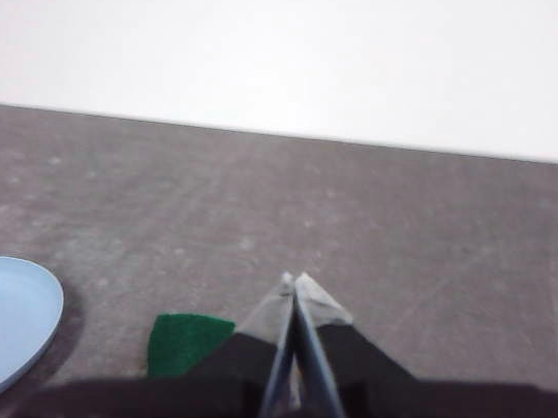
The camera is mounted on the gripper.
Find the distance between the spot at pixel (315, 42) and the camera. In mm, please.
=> 743mm
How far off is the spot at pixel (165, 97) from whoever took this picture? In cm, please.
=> 85.1cm
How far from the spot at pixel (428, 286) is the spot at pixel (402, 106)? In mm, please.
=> 380mm
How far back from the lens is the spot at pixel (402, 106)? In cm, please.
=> 76.0cm
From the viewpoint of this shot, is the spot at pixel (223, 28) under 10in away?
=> No
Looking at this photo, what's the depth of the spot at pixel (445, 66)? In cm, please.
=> 71.5cm
